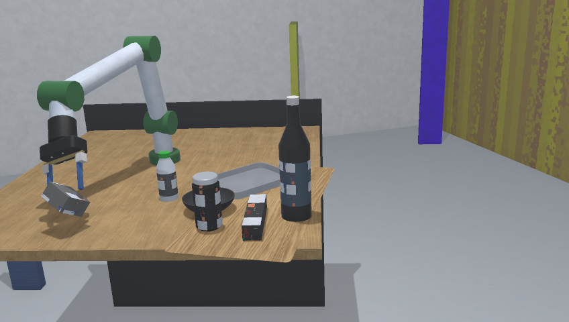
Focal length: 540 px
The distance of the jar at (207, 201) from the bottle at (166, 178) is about twenty-five centimetres.
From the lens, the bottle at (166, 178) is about one hundred forty-six centimetres away.
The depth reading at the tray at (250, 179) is one hundred sixty-one centimetres.
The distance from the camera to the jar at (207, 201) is one hundred twenty-six centimetres.
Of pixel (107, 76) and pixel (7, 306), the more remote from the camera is pixel (7, 306).
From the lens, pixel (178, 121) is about two hundred twenty-three centimetres away.
